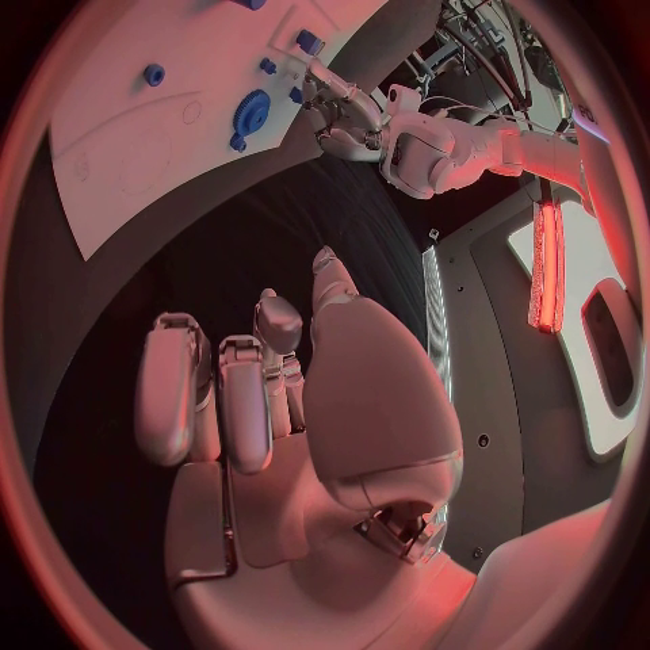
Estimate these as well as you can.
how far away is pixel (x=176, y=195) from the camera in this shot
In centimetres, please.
about 19.3 cm

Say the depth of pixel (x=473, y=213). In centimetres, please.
about 177.3 cm

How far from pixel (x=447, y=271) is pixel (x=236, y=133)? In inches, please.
about 89.8 in

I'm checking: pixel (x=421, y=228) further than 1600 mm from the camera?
yep

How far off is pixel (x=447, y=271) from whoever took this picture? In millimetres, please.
about 1795 mm

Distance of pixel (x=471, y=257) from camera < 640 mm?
nope

